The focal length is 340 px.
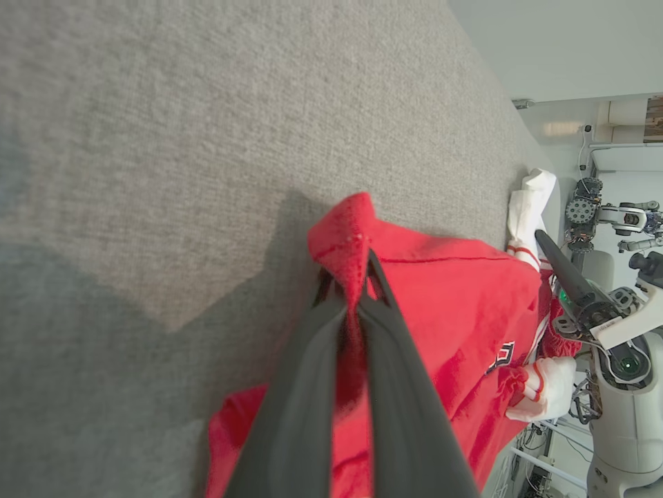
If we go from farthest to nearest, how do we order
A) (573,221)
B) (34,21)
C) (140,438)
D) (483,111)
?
(573,221) > (483,111) > (140,438) > (34,21)

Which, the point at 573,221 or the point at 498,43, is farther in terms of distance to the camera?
the point at 573,221

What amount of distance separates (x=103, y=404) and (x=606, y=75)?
805 mm

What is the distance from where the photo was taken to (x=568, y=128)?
2.023 metres

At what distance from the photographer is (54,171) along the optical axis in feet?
0.204

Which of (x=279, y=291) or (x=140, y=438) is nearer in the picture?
(x=140, y=438)

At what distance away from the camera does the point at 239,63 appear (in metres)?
0.087

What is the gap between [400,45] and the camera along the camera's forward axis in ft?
0.464

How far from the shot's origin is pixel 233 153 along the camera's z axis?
0.089m

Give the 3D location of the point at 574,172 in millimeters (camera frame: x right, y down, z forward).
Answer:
(1656, -519, 2211)

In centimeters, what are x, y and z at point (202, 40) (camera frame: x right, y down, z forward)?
(-3.1, -5.1, 8.0)

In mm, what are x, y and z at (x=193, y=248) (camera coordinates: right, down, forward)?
(-34, 0, 84)

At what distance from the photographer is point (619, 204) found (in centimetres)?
216.5

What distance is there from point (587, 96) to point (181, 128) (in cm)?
85.1

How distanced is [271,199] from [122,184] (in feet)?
0.128

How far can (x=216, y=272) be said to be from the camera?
89 mm

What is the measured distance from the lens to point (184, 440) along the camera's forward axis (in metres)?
0.088

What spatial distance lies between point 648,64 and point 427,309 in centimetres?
66.5

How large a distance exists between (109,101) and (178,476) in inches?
3.59

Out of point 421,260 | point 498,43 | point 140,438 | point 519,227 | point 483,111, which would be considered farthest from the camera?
point 498,43

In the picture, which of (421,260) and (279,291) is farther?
(421,260)

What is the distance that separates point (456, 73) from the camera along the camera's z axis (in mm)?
184
